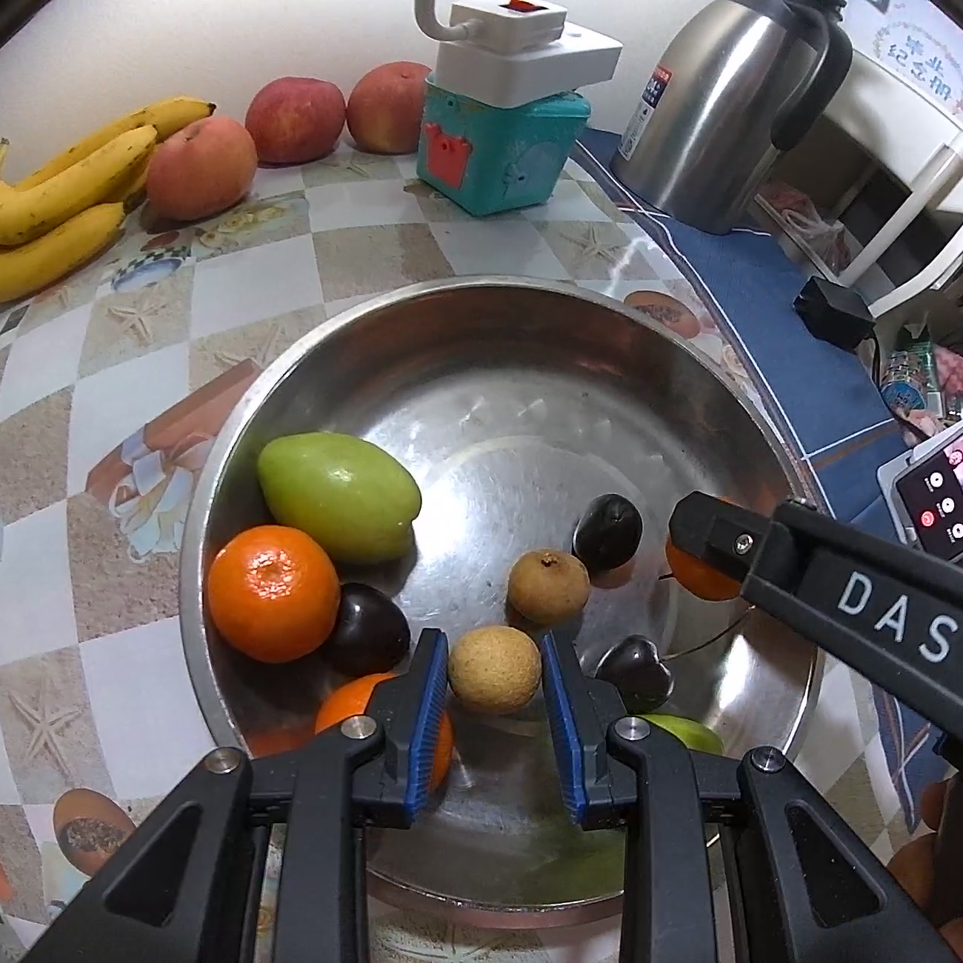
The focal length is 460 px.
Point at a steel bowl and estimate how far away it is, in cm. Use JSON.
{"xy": [524, 399], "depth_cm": 18.9}
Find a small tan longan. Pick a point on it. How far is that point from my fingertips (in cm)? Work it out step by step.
Where the fingertips would meet: at (488, 640), depth ≈ 13.1 cm
Small tan longan: at (549, 583), depth ≈ 14.1 cm
Forward = object depth - fingertip depth = 14.1 - 13.1 = 1.0 cm
Right of the fingertips ≈ 1.9 cm
Down from the fingertips ≈ -1.5 cm
Straight-line distance = √(forward² + right² + down²) = √(1.0² + 1.9² + (-1.5)²) = 2.6 cm
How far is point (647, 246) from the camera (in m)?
0.26
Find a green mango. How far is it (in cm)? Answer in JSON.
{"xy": [331, 486], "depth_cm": 12.6}
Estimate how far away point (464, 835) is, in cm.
12.3
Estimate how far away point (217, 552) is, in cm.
11.8
